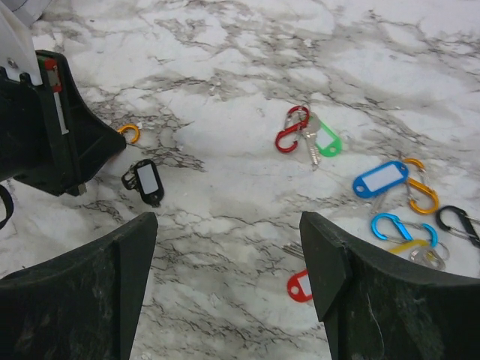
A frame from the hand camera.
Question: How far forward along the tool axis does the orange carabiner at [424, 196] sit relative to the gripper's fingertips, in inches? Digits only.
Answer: 2.6

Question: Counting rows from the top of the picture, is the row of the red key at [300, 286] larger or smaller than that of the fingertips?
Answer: larger

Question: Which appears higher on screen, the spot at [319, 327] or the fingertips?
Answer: the fingertips

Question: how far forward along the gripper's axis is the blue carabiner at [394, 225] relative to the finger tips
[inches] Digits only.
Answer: 1.7

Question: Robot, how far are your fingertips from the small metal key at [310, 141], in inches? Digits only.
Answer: 6.3

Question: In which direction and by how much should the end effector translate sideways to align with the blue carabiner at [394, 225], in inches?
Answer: right: 5.3

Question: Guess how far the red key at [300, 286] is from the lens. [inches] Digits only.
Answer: 9.3

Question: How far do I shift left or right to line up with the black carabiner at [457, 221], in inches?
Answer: right: 7.3

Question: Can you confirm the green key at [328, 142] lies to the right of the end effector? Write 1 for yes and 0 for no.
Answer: 1

